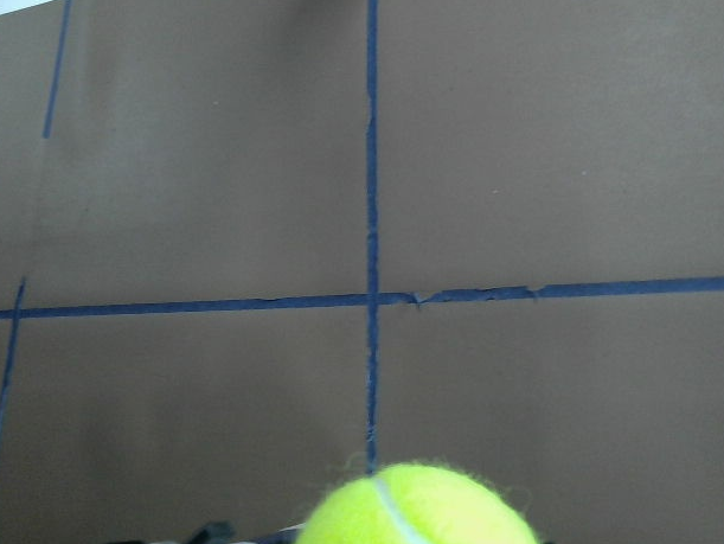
For this image, is the camera closer to the surface at (595, 203) or not, when compared with the surface at (313, 174)? (yes/no)
Answer: yes
For this image, is the camera closer to the surface at (638, 358) or not, when compared with the surface at (65, 350)? (yes/no)
Answer: yes
For this image, is the camera closer to the surface at (716, 77) or not, when compared with the surface at (97, 385)? (yes/no)
Answer: yes
